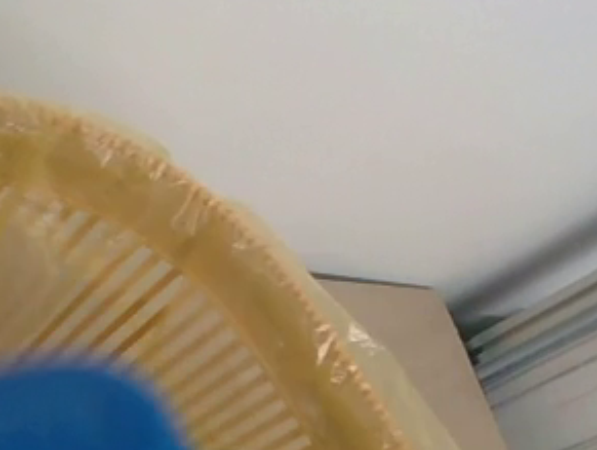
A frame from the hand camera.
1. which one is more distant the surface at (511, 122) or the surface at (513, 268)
The surface at (513, 268).
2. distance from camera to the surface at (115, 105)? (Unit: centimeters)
Approximately 46.8cm.
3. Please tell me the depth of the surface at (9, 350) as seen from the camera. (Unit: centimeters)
Approximately 21.5cm.
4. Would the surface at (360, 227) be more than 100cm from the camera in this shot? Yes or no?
No.
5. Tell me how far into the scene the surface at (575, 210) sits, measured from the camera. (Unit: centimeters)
Approximately 83.0cm.
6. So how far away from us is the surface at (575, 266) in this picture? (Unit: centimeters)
Approximately 86.7cm.
